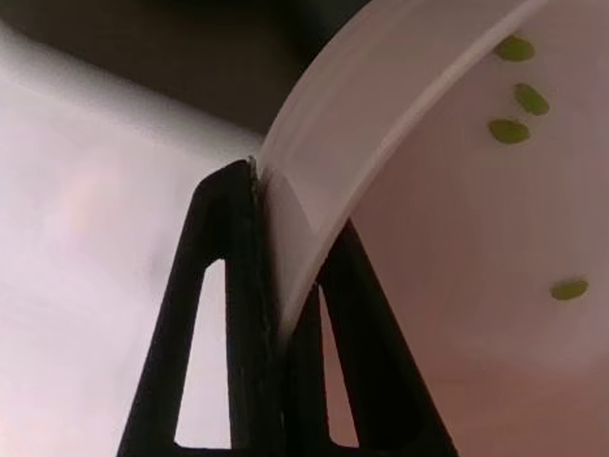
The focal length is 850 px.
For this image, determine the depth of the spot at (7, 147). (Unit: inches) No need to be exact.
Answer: 15 inches
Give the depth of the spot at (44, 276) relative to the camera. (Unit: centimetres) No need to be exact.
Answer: 41 centimetres
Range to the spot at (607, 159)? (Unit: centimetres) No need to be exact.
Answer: 18 centimetres
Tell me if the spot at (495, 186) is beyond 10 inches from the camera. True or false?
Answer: false
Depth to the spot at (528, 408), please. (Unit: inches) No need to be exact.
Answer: 8 inches
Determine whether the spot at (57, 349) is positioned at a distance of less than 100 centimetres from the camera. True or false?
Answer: true
